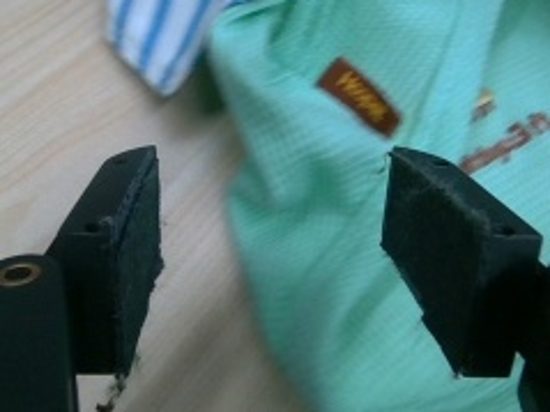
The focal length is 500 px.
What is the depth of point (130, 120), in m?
0.17
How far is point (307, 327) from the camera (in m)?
0.14
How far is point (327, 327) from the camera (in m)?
0.13
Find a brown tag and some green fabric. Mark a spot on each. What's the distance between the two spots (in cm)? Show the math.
Brown tag: at (344, 81), depth ≈ 15.6 cm
Green fabric: at (454, 12), depth ≈ 16.1 cm
Difference across the image ≈ 4.4 cm
Depth difference = 16.1 - 15.6 = 0.5 cm
Total distance = √(difference across the image² + depth difference²) = √(4.4² + 0.5²) = 4.4 cm
